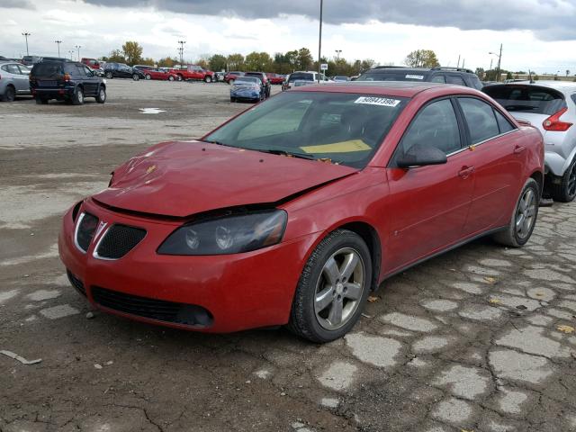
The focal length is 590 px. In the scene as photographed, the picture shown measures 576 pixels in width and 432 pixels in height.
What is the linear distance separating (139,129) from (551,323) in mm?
13795

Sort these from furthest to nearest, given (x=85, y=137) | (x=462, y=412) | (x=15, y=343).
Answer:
1. (x=85, y=137)
2. (x=15, y=343)
3. (x=462, y=412)

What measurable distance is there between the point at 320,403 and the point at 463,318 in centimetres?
158

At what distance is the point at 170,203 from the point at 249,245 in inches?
19.9

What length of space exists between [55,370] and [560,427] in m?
2.59

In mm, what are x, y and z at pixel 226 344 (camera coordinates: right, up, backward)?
(-371, -772, -3559)

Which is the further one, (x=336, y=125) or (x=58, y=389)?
(x=336, y=125)

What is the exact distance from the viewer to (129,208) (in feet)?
10.7

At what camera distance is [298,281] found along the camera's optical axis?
130 inches

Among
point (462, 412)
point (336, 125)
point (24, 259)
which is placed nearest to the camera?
point (462, 412)

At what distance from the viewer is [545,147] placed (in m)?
7.99

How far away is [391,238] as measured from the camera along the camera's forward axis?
392 centimetres

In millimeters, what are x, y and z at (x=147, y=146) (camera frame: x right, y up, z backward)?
(-3022, 1496, -12688)

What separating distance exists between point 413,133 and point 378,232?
88cm

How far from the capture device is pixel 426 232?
14.0 ft

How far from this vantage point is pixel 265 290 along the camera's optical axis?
3160 millimetres

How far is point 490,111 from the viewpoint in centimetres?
532

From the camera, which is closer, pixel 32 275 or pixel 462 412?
pixel 462 412

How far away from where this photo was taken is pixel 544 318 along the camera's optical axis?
4.18 metres

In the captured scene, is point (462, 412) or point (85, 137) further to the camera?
point (85, 137)

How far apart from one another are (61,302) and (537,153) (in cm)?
459

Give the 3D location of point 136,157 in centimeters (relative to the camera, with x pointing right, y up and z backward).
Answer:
(-111, 43, -434)

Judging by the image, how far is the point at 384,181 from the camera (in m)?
3.84
